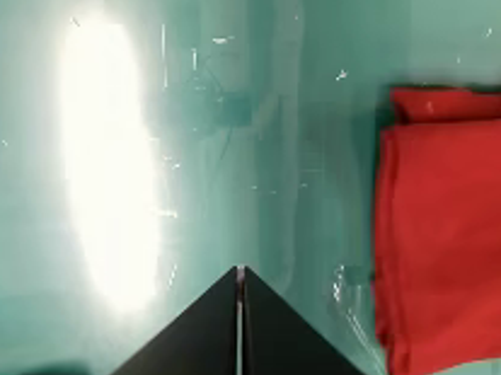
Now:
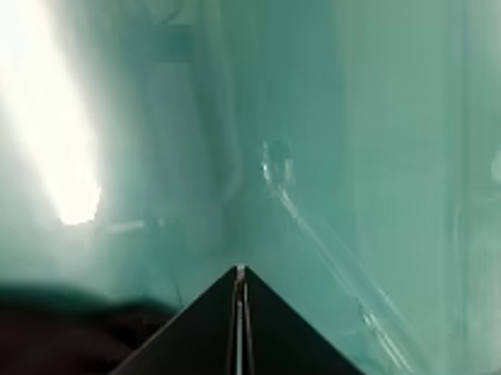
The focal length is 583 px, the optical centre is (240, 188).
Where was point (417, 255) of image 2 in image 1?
out of view
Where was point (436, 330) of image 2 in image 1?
out of view
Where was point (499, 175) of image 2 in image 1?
out of view
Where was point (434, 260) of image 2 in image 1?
out of view
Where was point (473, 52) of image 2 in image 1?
out of view
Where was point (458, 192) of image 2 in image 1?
out of view
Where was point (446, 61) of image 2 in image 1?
out of view
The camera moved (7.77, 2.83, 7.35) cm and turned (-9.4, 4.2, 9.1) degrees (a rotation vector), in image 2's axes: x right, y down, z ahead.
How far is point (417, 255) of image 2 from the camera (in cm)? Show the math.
In image 1: out of view, so can't triangulate
Depth by eye ≈ 41.0 cm
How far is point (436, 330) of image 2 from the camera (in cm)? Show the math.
In image 1: out of view, so can't triangulate
Depth by eye ≈ 44.7 cm
